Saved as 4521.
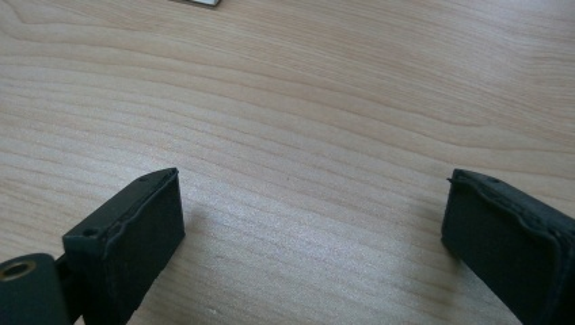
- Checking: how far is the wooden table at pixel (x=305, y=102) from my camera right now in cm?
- around 12.4 centimeters
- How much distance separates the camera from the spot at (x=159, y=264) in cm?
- around 7.3 centimeters
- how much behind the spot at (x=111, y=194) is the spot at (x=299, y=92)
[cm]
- around 2.0 centimeters
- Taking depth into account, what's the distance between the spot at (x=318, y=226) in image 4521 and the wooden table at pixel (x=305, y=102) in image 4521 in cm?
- around 5.3 centimeters
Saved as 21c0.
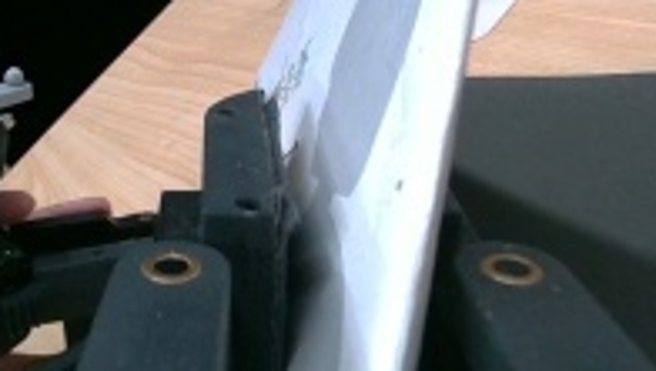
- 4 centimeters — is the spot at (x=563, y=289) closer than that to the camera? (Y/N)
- N
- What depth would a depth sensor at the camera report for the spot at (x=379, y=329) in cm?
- around 7.0 centimeters
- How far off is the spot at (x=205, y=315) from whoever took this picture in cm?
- around 6.5 centimeters
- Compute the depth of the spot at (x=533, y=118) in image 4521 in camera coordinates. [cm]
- around 12.1 centimeters
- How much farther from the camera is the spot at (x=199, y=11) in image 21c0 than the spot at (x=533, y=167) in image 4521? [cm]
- 39.1 centimeters
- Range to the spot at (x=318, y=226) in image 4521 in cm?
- around 10.1 centimeters
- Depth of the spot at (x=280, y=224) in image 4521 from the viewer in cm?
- around 10.1 centimeters
